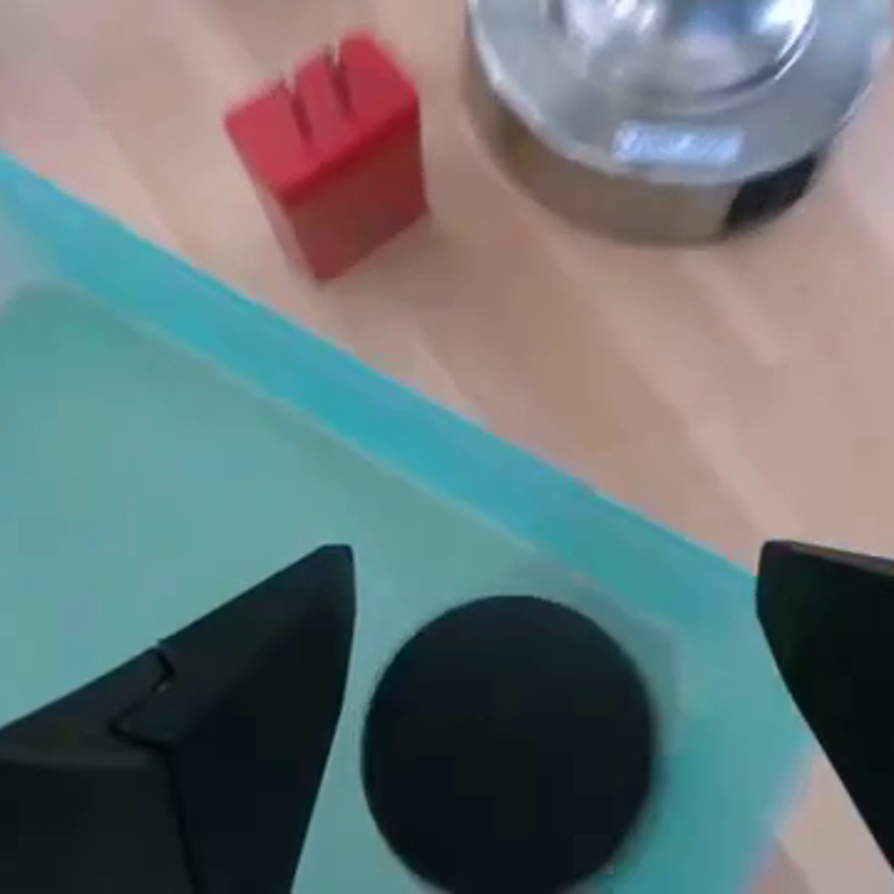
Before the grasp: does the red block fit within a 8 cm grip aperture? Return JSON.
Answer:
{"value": true}
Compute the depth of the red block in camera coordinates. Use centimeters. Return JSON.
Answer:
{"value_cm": 20.4}
